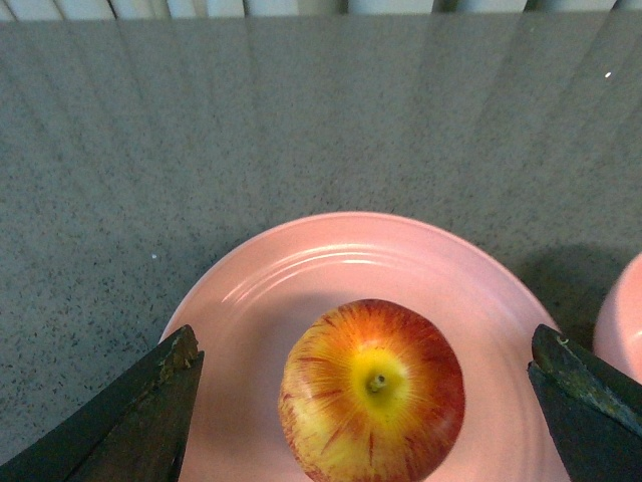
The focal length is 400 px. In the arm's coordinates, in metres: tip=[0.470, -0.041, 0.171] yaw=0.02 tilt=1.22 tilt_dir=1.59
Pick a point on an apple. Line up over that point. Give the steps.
Apple: pixel (373, 399)
Going straight down, the gripper lands at: (343, 388)
Error right in the image ~ 0.010 m
Error up in the image ~ -0.002 m
Image right, in the arm's axes = (cos(yaw), sin(yaw)) = (cos(0.02), sin(0.02)) = (1.000, 0.020)
Image up, in the arm's axes = (-sin(yaw), cos(yaw)) = (-0.020, 1.000)
Move = error right * image right + error up * image up = 0.010 * (1.000, 0.020) + (-0.002) * (-0.020, 1.000) = (0.010, -0.002) m
Target = tip + move = (0.470, -0.041) + (0.010, -0.002) = (0.480, -0.043) m
Distance to move = sqrt(0.010**2 + (-0.002)**2) = 0.010 m
Already lined up (within 0.02 m)? 0.010 < 0.02, so yes
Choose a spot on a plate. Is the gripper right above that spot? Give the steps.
Plate: pixel (253, 305)
Going straight down, the gripper lands at: (343, 388)
Error right in the image ~ -0.042 m
Error up in the image ~ 0.064 m
Image right, in the arm's axes = (cos(yaw), sin(yaw)) = (cos(0.02), sin(0.02)) = (1.000, 0.020)
Image up, in the arm's axes = (-sin(yaw), cos(yaw)) = (-0.020, 1.000)
Move = error right * image right + error up * image up = -0.042 * (1.000, 0.020) + 0.064 * (-0.020, 1.000) = (-0.043, 0.063) m
Target = tip + move = (0.470, -0.041) + (-0.043, 0.063) = (0.427, 0.022) m
Distance to move = sqrt((-0.043)**2 + 0.063**2) = 0.076 m
Lined up (within 0.02 m)? 0.076 >= 0.02, so no
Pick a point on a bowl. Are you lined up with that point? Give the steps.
Bowl: pixel (618, 326)
Going straight down, the gripper lands at: (343, 388)
Error right in the image ~ 0.116 m
Error up in the image ~ 0.032 m
Image right, in the arm's axes = (cos(yaw), sin(yaw)) = (cos(0.02), sin(0.02)) = (1.000, 0.020)
Image up, in the arm's axes = (-sin(yaw), cos(yaw)) = (-0.020, 1.000)
Move = error right * image right + error up * image up = 0.116 * (1.000, 0.020) + 0.032 * (-0.020, 1.000) = (0.115, 0.034) m
Target = tip + move = (0.470, -0.041) + (0.115, 0.034) = (0.585, -0.007) m
Distance to move = sqrt(0.115**2 + 0.034**2) = 0.120 m
Lined up (within 0.02 m)? 0.120 >= 0.02, so no
